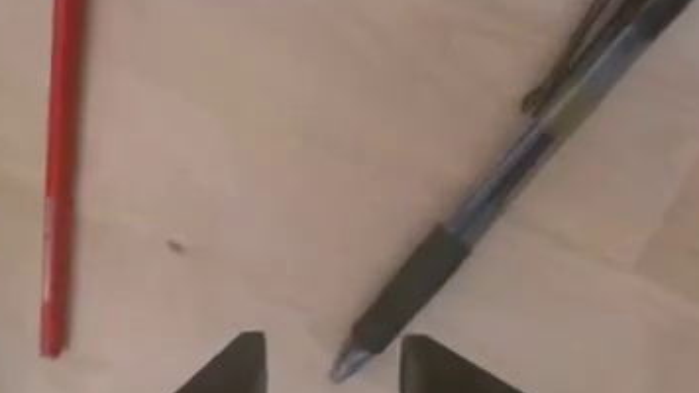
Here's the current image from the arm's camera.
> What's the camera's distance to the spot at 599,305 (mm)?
~167 millimetres
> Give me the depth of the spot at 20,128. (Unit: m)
~0.188 metres
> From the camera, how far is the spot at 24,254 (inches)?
~8.0 inches
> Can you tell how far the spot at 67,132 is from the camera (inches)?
~7.2 inches
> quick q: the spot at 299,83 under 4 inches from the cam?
no
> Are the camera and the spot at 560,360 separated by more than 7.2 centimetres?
yes
